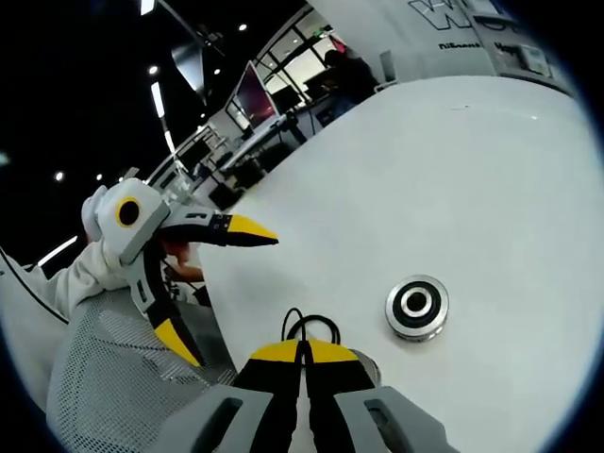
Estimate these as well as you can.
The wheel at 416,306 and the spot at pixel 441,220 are 9.5 cm apart.
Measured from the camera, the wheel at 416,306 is 10.3 cm away.
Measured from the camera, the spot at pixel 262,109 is 57.7 cm away.
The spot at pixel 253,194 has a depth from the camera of 52.0 cm.
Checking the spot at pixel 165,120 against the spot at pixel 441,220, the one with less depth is the spot at pixel 441,220.
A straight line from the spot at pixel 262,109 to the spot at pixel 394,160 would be 54.0 cm long.
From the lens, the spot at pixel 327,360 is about 7.8 cm away.
